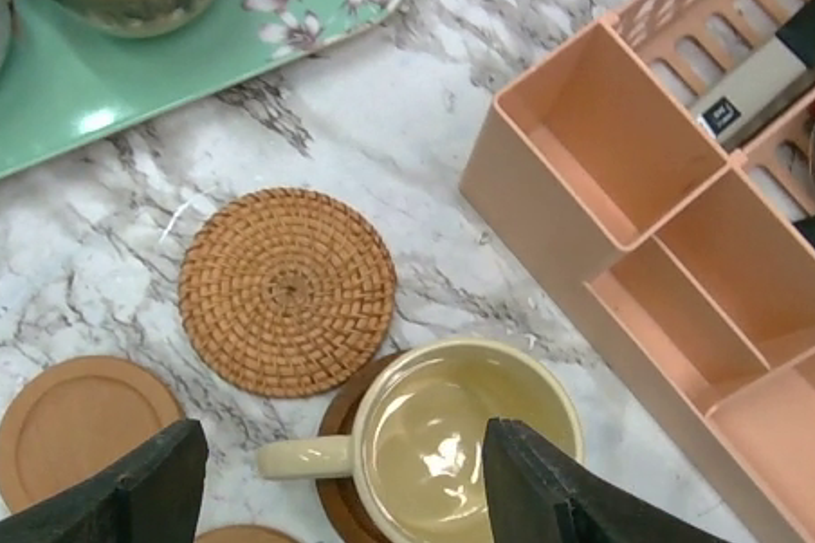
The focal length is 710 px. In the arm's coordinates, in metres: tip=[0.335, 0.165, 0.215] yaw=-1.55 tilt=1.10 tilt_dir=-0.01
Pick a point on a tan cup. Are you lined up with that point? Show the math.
Tan cup: pixel (412, 453)
Going straight down, the gripper lands at: (336, 459)
Error right in the picture: about 0.036 m
Error up in the picture: about 0.007 m
Picture right, in the arm's axes = (cos(yaw), sin(yaw)) = (cos(-1.55), sin(-1.55)) = (0.021, -1.000)
Picture up, in the arm's axes = (-sin(yaw), cos(yaw)) = (1.000, 0.021)
Move = error right * picture right + error up * picture up = 0.036 * (0.021, -1.000) + 0.007 * (1.000, 0.021) = (0.008, -0.036) m
Goal = tip + move = (0.335, 0.165) + (0.008, -0.036) = (0.343, 0.129) m
Distance to move = sqrt(0.008^2 + (-0.036)^2) = 0.037 m
Lined up (within 0.02 m)? 0.037 >= 0.02, so no
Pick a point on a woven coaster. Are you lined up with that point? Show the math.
Woven coaster: pixel (287, 273)
Going straight down, the gripper lands at: (336, 459)
Error right in the picture: about -0.024 m
Error up in the picture: about 0.097 m
Picture right, in the arm's axes = (cos(yaw), sin(yaw)) = (cos(-1.55), sin(-1.55)) = (0.021, -1.000)
Picture up, in the arm's axes = (-sin(yaw), cos(yaw)) = (1.000, 0.021)
Move = error right * picture right + error up * picture up = -0.024 * (0.021, -1.000) + 0.097 * (1.000, 0.021) = (0.096, 0.026) m
Goal = tip + move = (0.335, 0.165) + (0.096, 0.026) = (0.431, 0.191) m
Distance to move = sqrt(0.096^2 + 0.026^2) = 0.099 m
Lined up (within 0.02 m)? 0.099 >= 0.02, so no
